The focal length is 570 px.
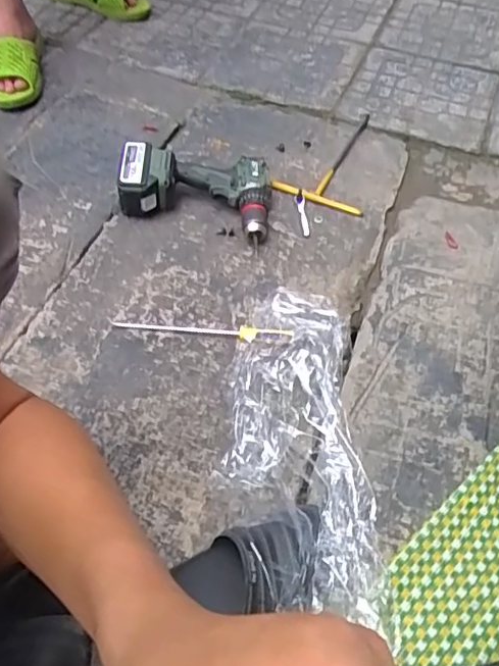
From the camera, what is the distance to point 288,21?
136.0 cm

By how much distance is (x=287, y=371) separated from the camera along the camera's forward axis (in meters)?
0.743

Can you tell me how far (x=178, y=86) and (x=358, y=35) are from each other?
1.460ft

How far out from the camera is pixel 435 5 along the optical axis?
1.371 m

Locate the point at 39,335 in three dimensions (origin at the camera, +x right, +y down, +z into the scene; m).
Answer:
(-0.298, 0.003, 0.815)

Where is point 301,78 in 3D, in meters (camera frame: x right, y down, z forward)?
(0.109, -0.533, 1.199)

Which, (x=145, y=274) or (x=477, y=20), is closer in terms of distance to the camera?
(x=145, y=274)

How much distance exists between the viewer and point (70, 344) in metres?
0.806

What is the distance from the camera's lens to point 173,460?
2.346ft

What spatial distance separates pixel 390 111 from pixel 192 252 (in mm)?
534

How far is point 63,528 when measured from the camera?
0.955 ft

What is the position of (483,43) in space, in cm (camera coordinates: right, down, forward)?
(52.4, -64.9, 127.6)

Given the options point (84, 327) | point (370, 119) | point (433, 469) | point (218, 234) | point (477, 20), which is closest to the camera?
point (433, 469)

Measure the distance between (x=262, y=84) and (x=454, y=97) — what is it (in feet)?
1.293

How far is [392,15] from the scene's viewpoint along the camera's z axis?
1.339 metres

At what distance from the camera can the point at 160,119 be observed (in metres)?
1.125

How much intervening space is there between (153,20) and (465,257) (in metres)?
0.941

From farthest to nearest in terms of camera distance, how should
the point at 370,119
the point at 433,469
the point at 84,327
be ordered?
the point at 370,119 → the point at 84,327 → the point at 433,469

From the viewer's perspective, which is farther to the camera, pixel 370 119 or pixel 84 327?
pixel 370 119

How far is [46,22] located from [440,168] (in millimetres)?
954

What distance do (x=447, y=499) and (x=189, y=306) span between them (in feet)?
1.464

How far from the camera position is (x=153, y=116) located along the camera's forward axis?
1124 millimetres

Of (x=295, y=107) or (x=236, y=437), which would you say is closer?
(x=236, y=437)
